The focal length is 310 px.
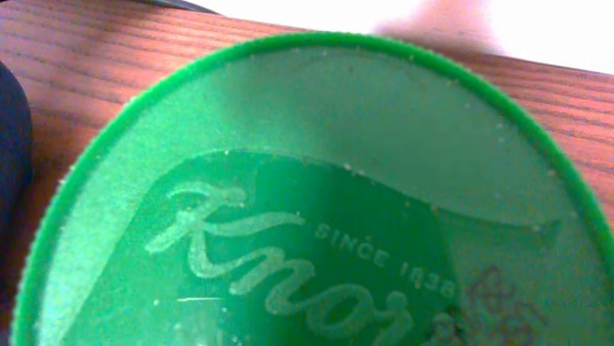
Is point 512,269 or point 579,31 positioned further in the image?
point 579,31

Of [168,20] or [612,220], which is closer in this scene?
[612,220]

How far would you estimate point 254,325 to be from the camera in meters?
0.035

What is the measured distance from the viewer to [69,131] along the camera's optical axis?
0.129 meters

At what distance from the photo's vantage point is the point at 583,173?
0.122 meters

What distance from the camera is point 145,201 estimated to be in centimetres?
3.8

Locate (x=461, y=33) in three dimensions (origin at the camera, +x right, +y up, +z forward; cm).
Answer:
(6.6, 5.8, 13.0)

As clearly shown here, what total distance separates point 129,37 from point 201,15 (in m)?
0.034

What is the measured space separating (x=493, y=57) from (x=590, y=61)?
0.124 feet

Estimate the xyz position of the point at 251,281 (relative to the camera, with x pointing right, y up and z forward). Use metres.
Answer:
(-0.006, -0.012, 0.035)

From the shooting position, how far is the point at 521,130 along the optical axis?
0.038 meters

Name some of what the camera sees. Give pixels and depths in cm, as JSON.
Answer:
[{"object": "Knorr container", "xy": [317, 211], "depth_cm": 3.7}]

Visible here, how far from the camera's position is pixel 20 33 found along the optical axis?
0.141 meters

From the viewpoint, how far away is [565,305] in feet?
0.110

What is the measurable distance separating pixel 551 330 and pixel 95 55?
0.173 m

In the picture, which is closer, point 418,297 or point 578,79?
point 418,297

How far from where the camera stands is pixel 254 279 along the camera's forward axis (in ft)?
0.116
